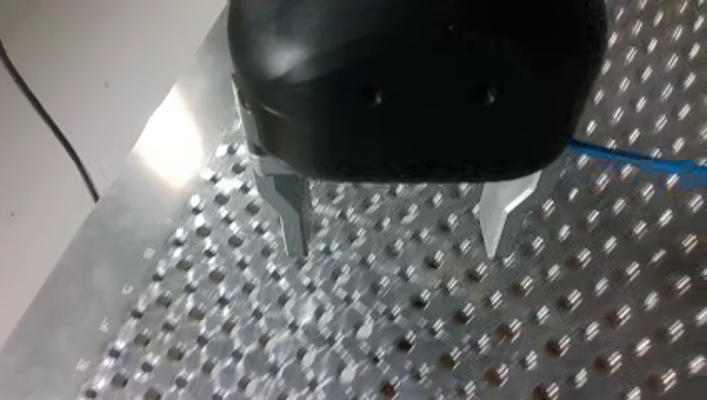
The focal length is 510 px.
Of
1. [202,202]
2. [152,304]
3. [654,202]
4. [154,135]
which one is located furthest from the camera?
[154,135]

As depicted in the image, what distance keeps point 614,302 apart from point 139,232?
0.776 feet

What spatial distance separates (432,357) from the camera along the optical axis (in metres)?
0.219

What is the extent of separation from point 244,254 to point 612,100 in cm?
20.4

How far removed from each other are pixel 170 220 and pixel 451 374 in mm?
166

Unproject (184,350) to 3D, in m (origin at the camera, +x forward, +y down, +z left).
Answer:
(0.240, 0.066, 0.082)

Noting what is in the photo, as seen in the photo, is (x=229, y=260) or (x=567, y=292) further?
(x=229, y=260)

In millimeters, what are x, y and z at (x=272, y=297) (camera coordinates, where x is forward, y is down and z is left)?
(245, 42, 41)

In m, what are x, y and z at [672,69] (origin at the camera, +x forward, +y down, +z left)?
(0.262, -0.073, -0.162)

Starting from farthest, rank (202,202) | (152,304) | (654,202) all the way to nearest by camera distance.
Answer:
(202,202)
(152,304)
(654,202)

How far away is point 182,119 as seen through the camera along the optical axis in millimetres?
308

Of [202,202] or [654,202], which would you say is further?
[202,202]

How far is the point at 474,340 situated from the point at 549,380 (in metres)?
0.033

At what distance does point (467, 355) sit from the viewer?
21.7 cm

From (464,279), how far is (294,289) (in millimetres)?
81

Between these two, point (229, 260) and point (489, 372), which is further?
point (229, 260)

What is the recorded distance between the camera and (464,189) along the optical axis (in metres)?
0.252

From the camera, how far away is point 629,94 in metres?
0.260

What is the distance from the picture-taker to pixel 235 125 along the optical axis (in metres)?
0.298

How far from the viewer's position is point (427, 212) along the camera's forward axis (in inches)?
9.87

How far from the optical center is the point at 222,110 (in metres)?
0.305

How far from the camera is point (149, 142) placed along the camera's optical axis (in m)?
0.303

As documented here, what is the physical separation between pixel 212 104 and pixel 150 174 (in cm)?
5.6
